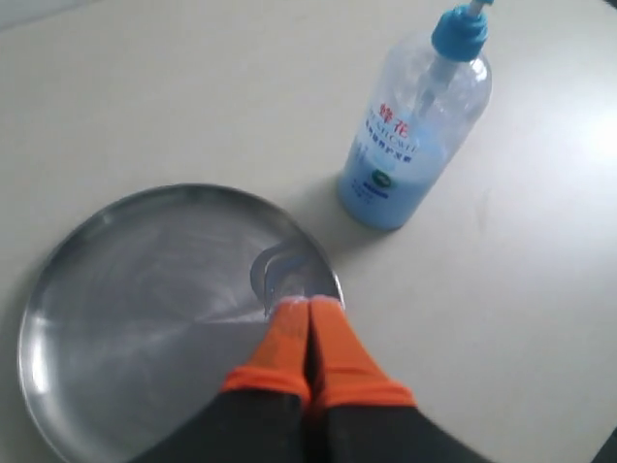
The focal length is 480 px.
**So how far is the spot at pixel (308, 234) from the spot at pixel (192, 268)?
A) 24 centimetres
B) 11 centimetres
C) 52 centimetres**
B)

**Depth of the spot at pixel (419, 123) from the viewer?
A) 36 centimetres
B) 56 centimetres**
A)

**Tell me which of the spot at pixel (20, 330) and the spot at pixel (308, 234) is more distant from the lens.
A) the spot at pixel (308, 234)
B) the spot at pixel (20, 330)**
A)

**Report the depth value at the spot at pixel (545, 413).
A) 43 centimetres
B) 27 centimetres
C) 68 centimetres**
A)

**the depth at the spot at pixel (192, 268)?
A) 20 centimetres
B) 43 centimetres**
B)

